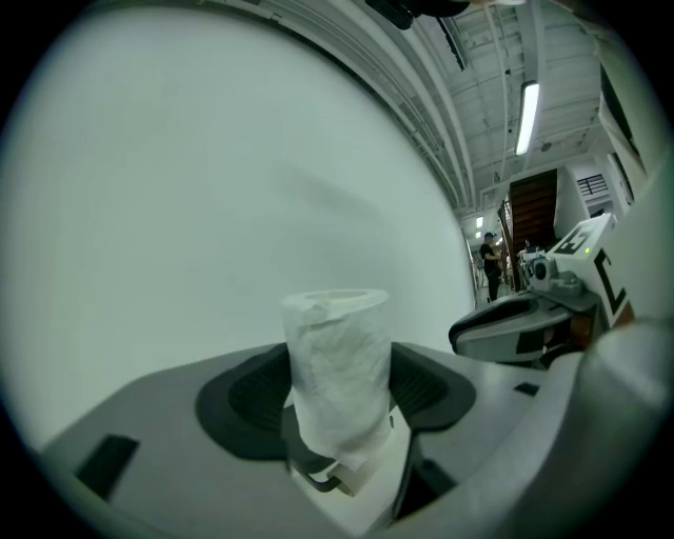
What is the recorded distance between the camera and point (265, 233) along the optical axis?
190mm

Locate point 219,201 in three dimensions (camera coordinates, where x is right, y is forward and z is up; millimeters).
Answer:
(-140, 154, 80)

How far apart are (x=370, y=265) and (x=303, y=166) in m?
0.232

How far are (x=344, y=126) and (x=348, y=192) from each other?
29.3 cm

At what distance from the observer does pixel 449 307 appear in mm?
811

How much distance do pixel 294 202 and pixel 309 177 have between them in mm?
71

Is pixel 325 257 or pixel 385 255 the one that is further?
pixel 385 255

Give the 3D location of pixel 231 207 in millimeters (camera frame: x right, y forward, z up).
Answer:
(-129, 164, 73)

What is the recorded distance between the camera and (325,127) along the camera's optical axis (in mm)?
333

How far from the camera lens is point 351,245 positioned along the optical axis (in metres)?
0.300

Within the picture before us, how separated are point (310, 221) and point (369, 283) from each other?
16.6cm

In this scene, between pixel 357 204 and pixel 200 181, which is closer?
pixel 200 181

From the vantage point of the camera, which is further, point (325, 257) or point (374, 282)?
point (374, 282)

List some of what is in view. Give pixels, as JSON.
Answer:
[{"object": "roll", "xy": [338, 363]}]

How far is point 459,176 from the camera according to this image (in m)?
1.677

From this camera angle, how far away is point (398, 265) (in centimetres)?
42.3

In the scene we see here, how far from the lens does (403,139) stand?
1.043m

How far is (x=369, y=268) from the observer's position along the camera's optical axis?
325mm
